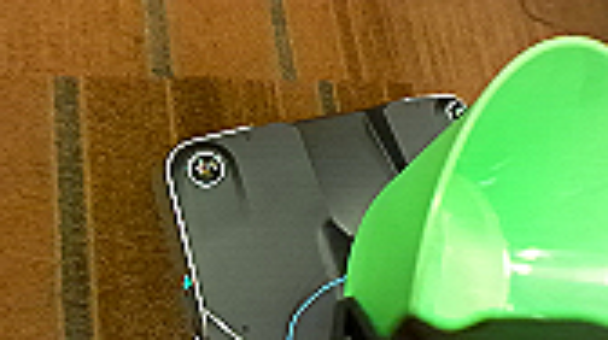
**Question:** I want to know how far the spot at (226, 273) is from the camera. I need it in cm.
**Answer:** The camera is 43.5 cm from the spot at (226, 273).

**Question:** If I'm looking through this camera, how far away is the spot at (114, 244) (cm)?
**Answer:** The camera is 66.8 cm from the spot at (114, 244).

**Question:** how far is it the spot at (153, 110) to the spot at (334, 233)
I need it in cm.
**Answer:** approx 52.3 cm

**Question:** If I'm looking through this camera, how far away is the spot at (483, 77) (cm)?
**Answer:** Approximately 123.7 cm.

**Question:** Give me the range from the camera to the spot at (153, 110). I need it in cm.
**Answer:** 75.4 cm from the camera.

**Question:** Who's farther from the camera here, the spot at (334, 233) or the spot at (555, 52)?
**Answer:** Looks like the spot at (334, 233).

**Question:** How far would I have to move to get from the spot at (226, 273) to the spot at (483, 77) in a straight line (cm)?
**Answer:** Close to 121.9 cm.

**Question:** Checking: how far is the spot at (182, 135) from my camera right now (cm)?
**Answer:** 76.2 cm, roughly.

